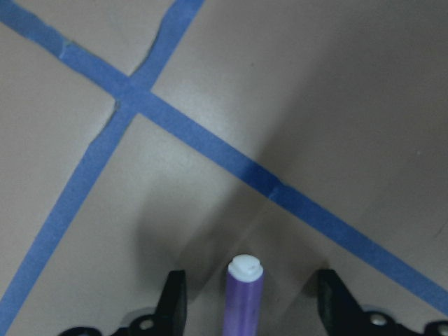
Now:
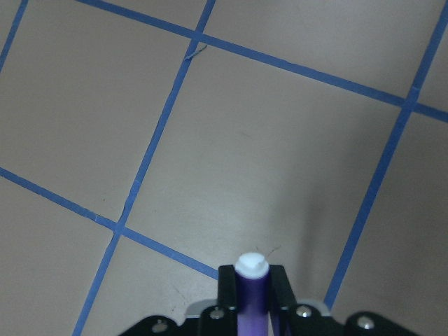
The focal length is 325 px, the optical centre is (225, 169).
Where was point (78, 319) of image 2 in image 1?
[4, 294]
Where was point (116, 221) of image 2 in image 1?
[127, 73]
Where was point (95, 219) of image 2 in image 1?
[60, 53]
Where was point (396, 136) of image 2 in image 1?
out of view
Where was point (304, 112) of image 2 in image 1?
out of view
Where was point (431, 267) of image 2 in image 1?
out of view
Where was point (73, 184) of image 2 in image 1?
out of view
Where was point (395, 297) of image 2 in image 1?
out of view
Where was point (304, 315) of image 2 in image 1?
on the gripper
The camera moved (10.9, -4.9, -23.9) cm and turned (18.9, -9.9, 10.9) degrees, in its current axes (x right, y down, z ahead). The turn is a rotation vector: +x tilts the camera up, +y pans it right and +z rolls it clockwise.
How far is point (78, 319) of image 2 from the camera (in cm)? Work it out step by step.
Same point in image 1: (4, 294)
Lens distortion: small
Corrected for the turn = (4, 294) rotated by (-18.9, 9.9, -10.9) degrees = (80, 462)
Parallax in y = 462 - 319 = 143 px
Pixels from centre = 462 - 169 = 293 px
Depth = (focal length * move down - pixels from centre * move ahead) / parallax = (325 * (-4.9) - 293 * (-23.9)) / 143 = (-1592.5 - (-7002.7)) / 143 = 5410.2 / 143 = 37.8 cm
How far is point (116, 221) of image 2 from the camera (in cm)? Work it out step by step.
Same point in image 1: (127, 73)
Lens distortion: small
Corrected for the turn = (127, 73) rotated by (-18.9, 9.9, -10.9) degrees = (183, 198)
Parallax in x = 183 - 116 = 67 px
Pixels from centre = 183 - 225 = -42 px
Depth = (focal length * move right - pixels from centre * move ahead) / parallax = (325 * 10.9 - (-42) * (-23.9)) / 67 = (3542.5 - 1003.8) / 67 = 2538.7 / 67 = 37.9 cm
